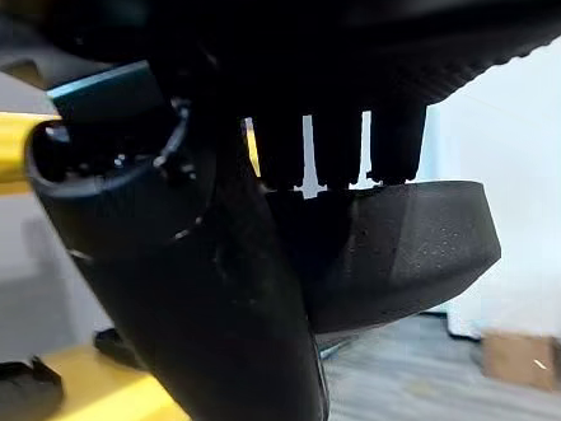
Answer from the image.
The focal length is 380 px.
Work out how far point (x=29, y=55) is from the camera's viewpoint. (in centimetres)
5.5

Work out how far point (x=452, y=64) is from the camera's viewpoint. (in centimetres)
5.9

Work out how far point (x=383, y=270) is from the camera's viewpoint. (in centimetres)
8.9

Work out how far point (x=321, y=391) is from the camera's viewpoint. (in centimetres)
8.4

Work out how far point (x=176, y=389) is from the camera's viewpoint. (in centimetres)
7.3

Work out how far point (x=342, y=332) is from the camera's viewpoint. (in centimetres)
8.9

